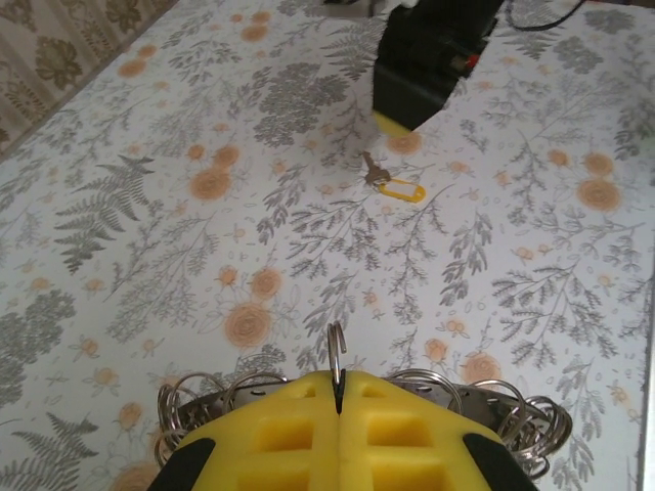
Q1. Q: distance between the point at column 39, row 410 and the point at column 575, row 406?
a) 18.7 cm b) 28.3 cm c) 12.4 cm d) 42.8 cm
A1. d) 42.8 cm

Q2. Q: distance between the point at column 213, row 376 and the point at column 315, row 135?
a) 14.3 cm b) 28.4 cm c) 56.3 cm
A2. b) 28.4 cm

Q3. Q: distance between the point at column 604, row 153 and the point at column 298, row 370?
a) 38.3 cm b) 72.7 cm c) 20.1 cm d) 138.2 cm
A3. a) 38.3 cm

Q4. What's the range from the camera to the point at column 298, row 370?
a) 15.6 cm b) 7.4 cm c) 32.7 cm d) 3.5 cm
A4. c) 32.7 cm

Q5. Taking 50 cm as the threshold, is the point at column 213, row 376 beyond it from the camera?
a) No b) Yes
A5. a) No

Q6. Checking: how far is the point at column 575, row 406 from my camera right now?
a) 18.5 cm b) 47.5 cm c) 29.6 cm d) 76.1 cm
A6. c) 29.6 cm

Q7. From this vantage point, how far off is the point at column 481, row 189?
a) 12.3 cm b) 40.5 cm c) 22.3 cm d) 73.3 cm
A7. b) 40.5 cm

